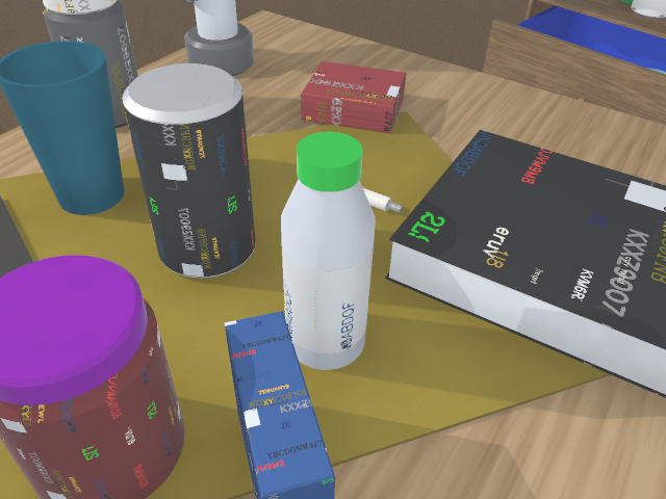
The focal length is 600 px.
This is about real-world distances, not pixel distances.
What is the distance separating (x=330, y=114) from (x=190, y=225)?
0.731 ft

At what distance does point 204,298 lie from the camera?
1.250 feet

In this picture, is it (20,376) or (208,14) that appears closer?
(20,376)

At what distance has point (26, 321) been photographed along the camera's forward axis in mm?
228

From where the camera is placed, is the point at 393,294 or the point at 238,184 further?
the point at 393,294

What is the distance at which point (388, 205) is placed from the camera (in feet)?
1.46

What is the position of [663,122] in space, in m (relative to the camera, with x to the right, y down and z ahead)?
(0.493, -0.190, 0.895)

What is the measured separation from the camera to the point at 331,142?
27.5 centimetres

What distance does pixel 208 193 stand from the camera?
1.139 ft

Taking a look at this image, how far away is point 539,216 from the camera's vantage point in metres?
0.39

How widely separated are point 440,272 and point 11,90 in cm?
28.6

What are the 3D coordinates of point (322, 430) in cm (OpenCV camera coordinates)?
(-0.6, 9.5, 31.3)

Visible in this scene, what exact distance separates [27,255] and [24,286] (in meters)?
0.18

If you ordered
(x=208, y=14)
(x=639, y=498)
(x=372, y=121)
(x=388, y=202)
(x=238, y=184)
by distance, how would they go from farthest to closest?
1. (x=208, y=14)
2. (x=372, y=121)
3. (x=388, y=202)
4. (x=238, y=184)
5. (x=639, y=498)

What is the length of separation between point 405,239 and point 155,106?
0.543 ft

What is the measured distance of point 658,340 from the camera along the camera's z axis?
318 mm

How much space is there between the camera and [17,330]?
8.87 inches
